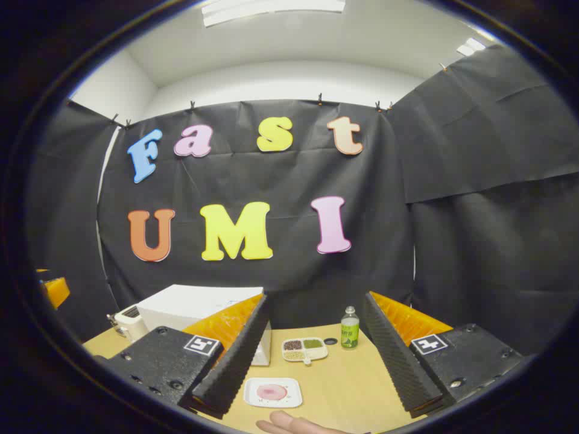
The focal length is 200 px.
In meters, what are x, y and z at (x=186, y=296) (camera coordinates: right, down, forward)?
(-0.409, 0.339, 0.609)

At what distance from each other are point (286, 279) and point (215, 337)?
2.791 ft

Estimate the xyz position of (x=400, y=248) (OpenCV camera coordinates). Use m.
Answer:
(0.571, 0.186, 0.869)

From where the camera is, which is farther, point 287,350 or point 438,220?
point 438,220

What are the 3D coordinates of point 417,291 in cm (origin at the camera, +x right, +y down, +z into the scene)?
(66.3, 44.8, 78.1)

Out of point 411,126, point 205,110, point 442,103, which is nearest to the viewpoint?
point 442,103

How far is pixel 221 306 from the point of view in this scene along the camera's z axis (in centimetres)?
54.0

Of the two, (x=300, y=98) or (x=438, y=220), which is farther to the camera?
(x=300, y=98)

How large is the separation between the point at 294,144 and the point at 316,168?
210 mm

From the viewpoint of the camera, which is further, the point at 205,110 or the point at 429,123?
the point at 205,110

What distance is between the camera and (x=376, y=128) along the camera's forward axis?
0.966 m

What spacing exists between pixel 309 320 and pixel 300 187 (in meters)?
0.784

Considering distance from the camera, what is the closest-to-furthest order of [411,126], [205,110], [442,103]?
[442,103] < [411,126] < [205,110]

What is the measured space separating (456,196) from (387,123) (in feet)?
2.340

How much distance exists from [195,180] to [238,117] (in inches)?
19.58

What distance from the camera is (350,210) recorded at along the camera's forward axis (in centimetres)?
92.3

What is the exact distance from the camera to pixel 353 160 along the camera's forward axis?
0.980m

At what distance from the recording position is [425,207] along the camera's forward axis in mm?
763

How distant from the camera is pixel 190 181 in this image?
0.942 meters

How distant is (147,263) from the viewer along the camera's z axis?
0.861m

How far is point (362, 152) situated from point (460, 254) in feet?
2.587

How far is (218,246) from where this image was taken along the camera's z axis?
93.3 cm

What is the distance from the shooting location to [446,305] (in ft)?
1.867
